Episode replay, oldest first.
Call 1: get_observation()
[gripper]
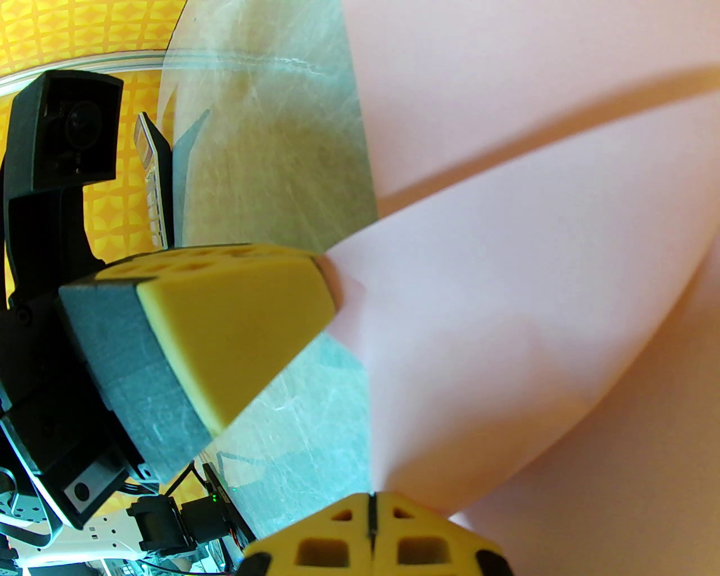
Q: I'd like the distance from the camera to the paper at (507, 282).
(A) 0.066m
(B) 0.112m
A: A
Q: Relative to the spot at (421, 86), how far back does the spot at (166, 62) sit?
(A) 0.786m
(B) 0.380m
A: B
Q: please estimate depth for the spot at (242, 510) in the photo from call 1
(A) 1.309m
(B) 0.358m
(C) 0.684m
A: B
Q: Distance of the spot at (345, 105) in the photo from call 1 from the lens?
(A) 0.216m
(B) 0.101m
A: B
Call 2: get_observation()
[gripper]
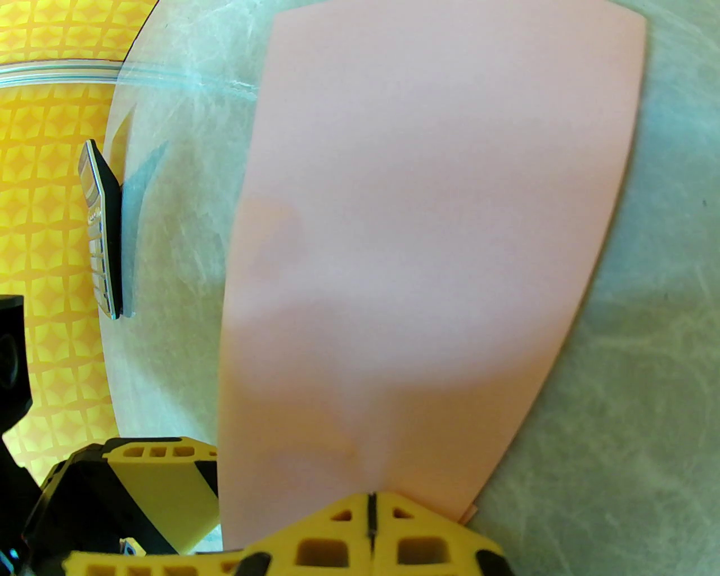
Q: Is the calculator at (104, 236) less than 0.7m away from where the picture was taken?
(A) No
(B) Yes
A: B
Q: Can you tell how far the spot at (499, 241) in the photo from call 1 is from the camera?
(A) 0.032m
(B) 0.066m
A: B
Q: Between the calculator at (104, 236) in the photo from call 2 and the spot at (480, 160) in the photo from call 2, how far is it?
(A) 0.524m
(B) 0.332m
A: B
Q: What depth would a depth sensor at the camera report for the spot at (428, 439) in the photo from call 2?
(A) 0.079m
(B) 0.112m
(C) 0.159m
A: A
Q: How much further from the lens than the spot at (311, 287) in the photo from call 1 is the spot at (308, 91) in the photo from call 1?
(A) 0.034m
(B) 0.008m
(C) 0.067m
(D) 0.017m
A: A
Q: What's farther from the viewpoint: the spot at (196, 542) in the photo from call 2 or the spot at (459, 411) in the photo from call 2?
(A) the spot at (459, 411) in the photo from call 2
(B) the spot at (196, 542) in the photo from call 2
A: B
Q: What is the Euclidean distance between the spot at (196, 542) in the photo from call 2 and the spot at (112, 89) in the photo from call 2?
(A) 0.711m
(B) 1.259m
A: A
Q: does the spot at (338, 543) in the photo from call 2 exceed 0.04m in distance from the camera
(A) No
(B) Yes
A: B
